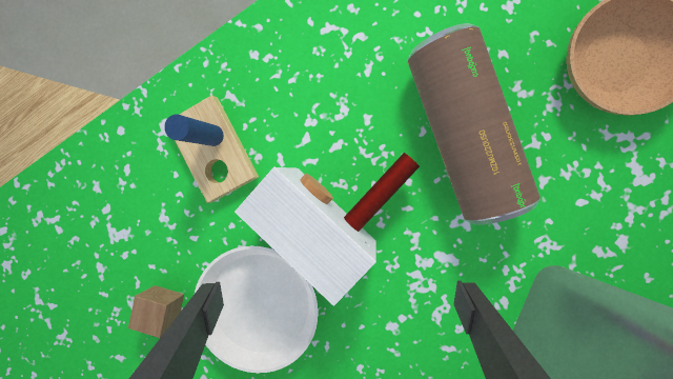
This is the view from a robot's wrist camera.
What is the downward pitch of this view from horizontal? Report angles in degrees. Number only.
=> 83
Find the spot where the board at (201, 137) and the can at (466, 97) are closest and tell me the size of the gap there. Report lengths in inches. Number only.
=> 5.7
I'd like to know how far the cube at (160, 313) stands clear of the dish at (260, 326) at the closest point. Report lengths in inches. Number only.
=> 0.7
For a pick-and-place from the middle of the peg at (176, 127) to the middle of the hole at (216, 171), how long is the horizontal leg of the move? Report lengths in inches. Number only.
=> 1.2
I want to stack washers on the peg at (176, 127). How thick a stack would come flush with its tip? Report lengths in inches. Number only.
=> 2.2
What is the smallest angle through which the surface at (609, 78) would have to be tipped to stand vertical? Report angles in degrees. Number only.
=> 90
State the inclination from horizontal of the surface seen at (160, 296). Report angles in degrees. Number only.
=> 90
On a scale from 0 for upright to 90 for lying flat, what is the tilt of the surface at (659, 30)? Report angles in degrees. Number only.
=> 53
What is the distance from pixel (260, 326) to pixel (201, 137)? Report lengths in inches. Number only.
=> 6.6
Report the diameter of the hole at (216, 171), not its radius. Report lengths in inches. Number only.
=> 0.8
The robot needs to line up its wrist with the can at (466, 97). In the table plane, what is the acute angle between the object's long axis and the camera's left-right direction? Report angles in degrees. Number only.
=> 70
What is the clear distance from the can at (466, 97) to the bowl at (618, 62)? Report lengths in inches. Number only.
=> 2.0
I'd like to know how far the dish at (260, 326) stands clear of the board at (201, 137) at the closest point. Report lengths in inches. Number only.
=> 1.7
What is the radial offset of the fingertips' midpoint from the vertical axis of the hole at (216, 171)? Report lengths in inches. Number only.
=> 5.0
